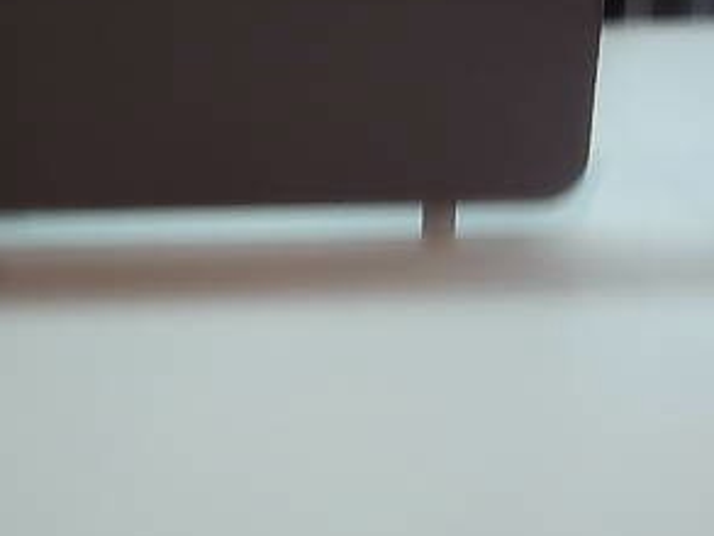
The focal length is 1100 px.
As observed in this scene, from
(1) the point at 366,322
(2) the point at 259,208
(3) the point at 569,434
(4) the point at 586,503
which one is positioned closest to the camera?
(4) the point at 586,503

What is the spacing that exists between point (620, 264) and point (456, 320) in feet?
0.490

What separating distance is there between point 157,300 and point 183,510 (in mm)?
230

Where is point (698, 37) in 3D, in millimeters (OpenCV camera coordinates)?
(441, -300, 1480)

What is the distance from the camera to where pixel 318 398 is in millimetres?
600

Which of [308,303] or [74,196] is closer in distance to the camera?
[308,303]

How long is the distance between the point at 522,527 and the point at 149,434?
19.1 centimetres

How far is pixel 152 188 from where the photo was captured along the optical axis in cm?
77.0

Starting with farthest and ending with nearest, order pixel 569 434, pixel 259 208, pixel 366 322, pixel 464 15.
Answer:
pixel 259 208
pixel 464 15
pixel 366 322
pixel 569 434

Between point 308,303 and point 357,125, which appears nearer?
point 308,303

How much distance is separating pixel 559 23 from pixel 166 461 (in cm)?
39.7

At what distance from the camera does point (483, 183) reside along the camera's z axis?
79.0 cm

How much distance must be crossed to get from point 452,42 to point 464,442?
29.7 cm

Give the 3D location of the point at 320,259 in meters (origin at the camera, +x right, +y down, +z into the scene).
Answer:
(-0.026, -0.006, 0.778)

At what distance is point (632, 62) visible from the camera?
1.357m

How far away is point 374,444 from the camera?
1.830ft

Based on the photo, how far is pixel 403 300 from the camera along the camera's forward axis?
71.5 centimetres

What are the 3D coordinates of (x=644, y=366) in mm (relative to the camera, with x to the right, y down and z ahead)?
(160, 55, 640)

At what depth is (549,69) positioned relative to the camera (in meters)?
0.756

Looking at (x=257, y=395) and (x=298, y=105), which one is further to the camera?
(x=298, y=105)

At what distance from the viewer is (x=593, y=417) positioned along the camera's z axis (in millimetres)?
587

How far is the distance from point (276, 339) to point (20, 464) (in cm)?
18.0

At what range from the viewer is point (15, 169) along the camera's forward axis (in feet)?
2.478
